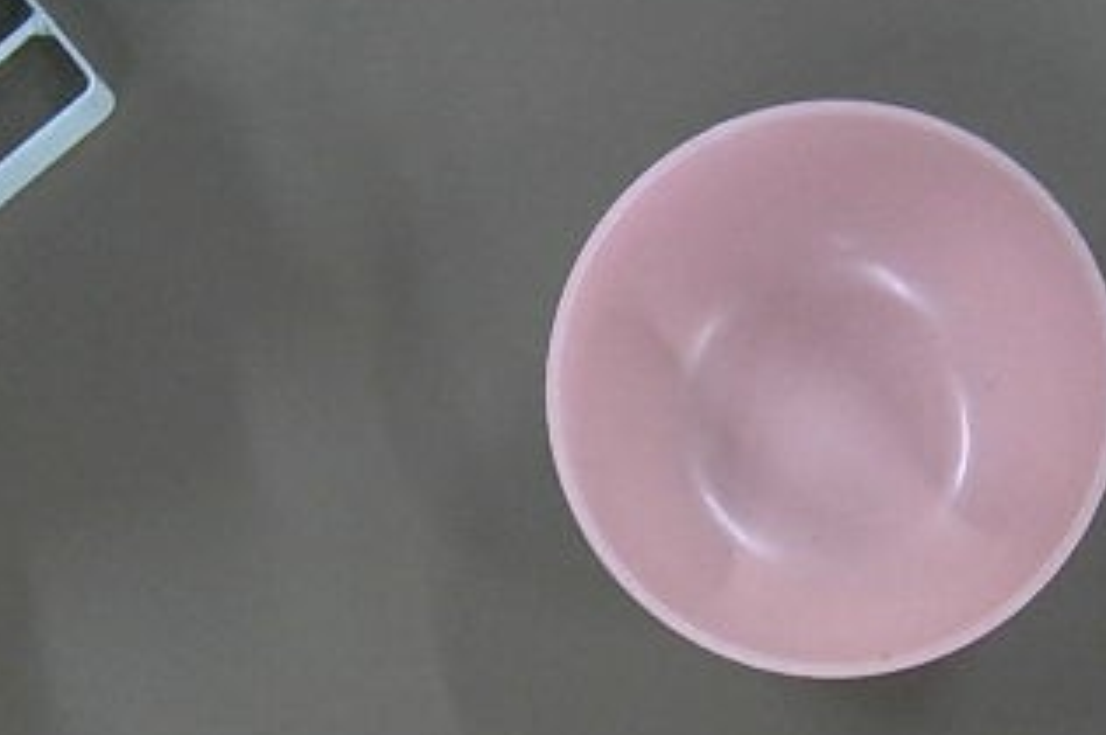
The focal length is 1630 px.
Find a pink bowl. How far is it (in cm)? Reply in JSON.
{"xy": [834, 362], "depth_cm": 43.2}
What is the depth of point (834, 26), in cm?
44.7
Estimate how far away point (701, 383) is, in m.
0.429
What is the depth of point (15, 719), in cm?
43.0
